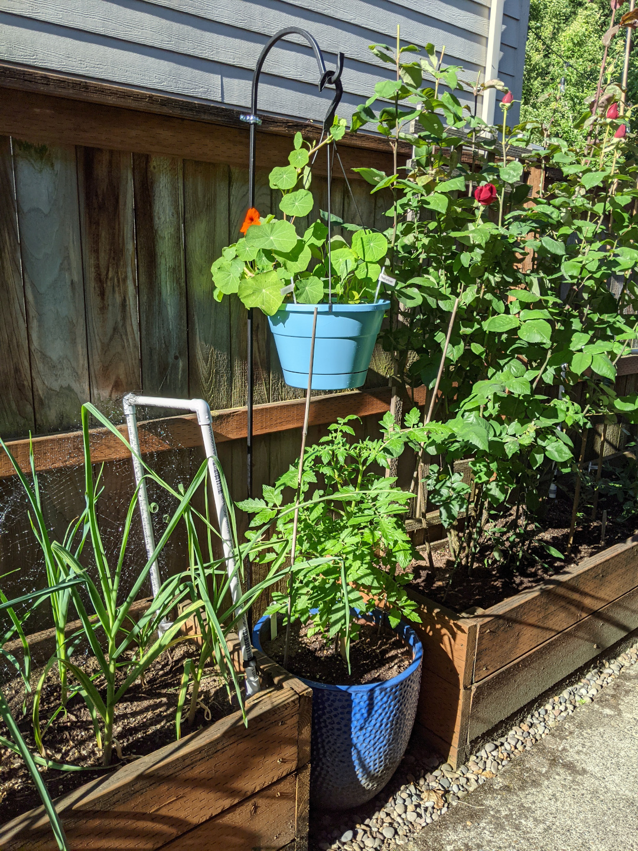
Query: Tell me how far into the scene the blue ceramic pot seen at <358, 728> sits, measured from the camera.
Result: ~2.22 meters
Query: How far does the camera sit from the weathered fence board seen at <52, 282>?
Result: ~2.14 meters
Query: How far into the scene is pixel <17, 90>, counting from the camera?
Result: ~1.99 meters
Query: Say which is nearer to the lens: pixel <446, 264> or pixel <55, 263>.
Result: Pixel <55, 263>
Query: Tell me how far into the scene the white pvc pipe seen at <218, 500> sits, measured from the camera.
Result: ~2.02 meters
